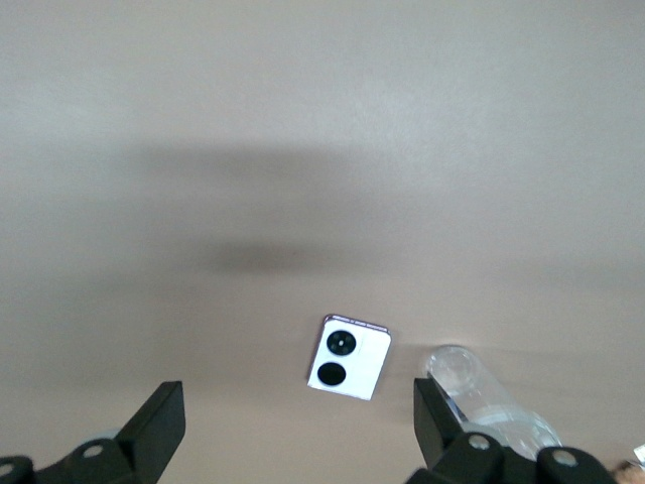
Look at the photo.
closer to viewer the point at <598, 85> vs the point at <497, 328>: the point at <598, 85>
closer to viewer the point at <26, 416> vs the point at <115, 189>: the point at <115, 189>
range the phone at pixel <350, 358> to the point at <598, 85>: 14in
the point at <353, 258> to the point at <26, 416> straight line: 17in
measured distance the point at <408, 199> to the point at <497, 328>: 7in
the phone at pixel <350, 358> camera range: 17in
the point at <353, 258> distance from lens: 16in
direct distance the point at <115, 189>–the point at <581, 132>: 18in
